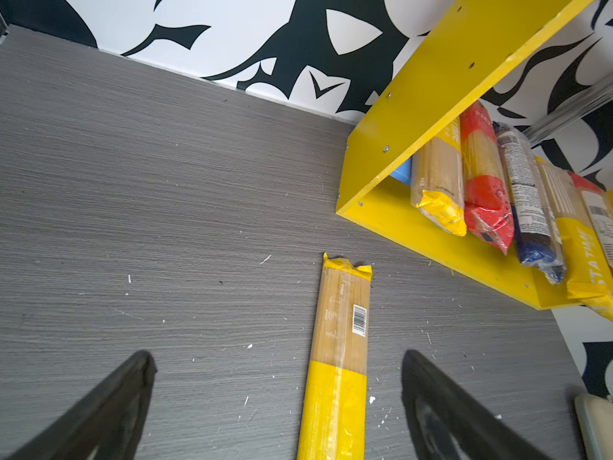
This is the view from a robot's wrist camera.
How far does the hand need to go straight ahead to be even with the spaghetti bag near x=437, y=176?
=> 0.261 m
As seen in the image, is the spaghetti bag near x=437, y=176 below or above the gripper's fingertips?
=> Above
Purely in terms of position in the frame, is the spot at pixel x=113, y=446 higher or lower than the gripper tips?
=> Lower
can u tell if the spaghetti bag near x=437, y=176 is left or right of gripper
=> Right
